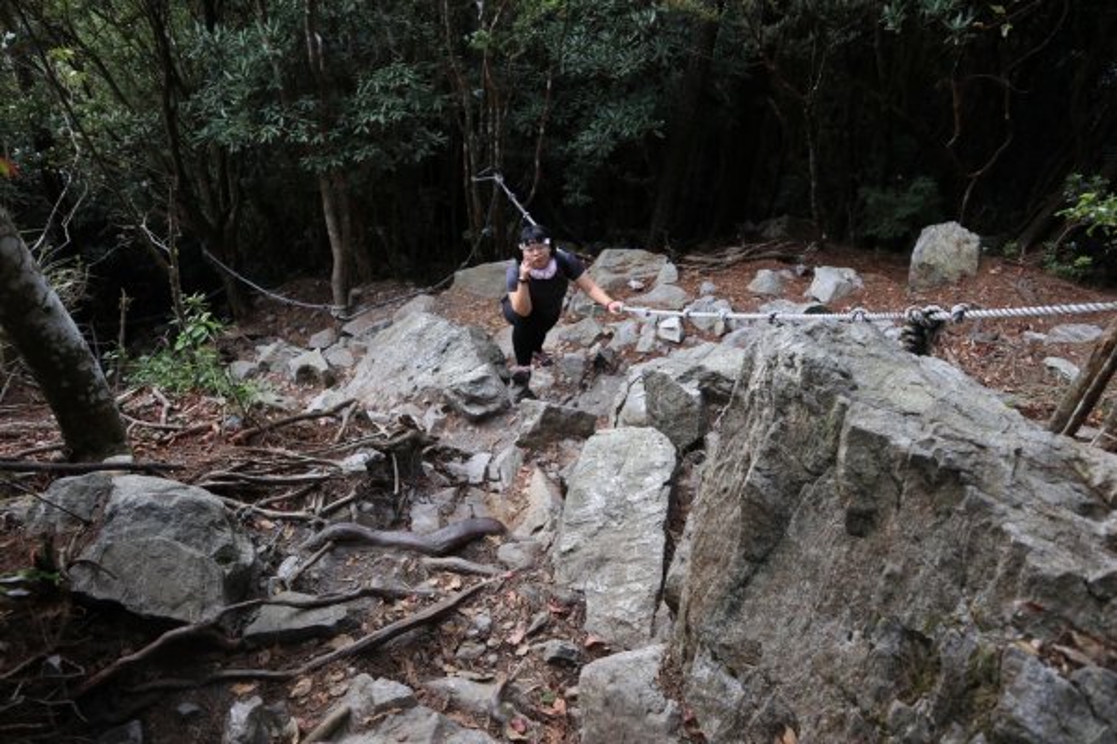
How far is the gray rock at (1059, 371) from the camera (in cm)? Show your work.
Edges: (1044, 358), (1076, 377)
Physical span ≈ 29.3 cm
Span in the image = √((1076 − 1044)² + (377 − 358)²) = 37 px
Focal length ≈ 730 px
Distance = focal length × physical span ÷ span in the image = 730 × 29.3 ÷ 37 = 578.1 cm
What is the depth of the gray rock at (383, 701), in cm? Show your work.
Edges: (350, 720), (415, 693)
Physical span ≈ 29.6 cm
Span in the image = √((415 − 350)² + (720 − 693)²) = 70 px
Distance = focal length × physical span ÷ span in the image = 730 × 29.6 ÷ 70 = 308.7 cm
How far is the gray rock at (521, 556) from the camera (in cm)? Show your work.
Edges: (496, 555), (541, 551)
Physical span ≈ 27.1 cm
Span in the image = √((541 − 496)² + (555 − 551)²) = 45 px
Distance = focal length × physical span ÷ span in the image = 730 × 27.1 ÷ 45 = 439.6 cm
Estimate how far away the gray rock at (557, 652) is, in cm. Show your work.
Edges: (534, 649), (581, 652)
Physical span ≈ 22.8 cm
Span in the image = √((581 − 534)² + (652 − 649)²) = 47 px
Distance = focal length × physical span ÷ span in the image = 730 × 22.8 ÷ 47 = 354.1 cm
